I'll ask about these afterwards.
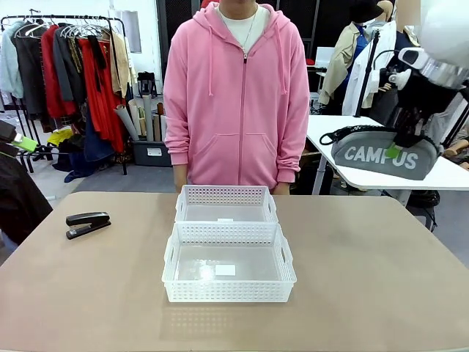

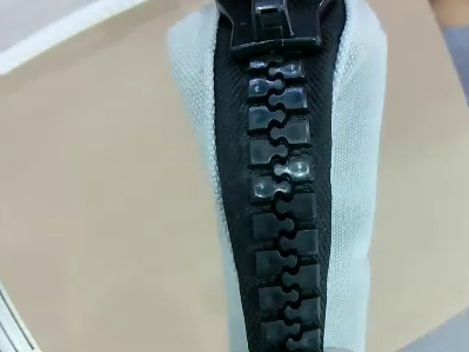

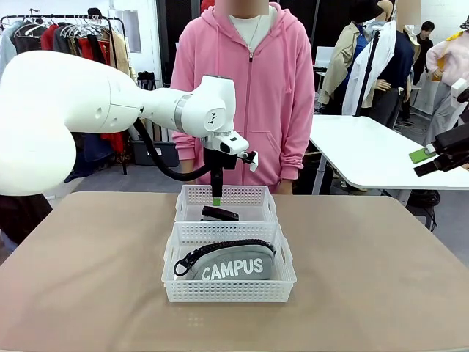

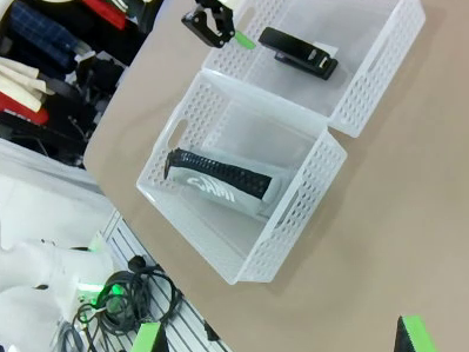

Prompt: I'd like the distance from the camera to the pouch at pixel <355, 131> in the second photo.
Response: I'd estimate 0.112 m.

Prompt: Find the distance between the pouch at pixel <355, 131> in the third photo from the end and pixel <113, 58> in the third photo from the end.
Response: Around 0.373 m, point to point.

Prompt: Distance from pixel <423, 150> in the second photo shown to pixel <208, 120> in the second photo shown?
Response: ~0.437 m

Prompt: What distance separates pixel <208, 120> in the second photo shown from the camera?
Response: It's 0.102 m away.

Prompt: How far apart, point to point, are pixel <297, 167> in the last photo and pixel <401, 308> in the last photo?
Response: I'd say 0.236 m.

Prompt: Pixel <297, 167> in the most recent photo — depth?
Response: About 0.567 m from the camera.

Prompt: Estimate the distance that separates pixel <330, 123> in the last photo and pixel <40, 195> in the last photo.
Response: Roughly 1.761 m in a straight line.

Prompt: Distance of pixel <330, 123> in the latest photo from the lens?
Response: Depth: 0.466 m.

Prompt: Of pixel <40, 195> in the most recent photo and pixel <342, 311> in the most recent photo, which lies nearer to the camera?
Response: Pixel <342, 311> in the most recent photo is closer.

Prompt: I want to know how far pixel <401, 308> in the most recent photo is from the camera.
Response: The camera is 0.407 m from pixel <401, 308> in the most recent photo.

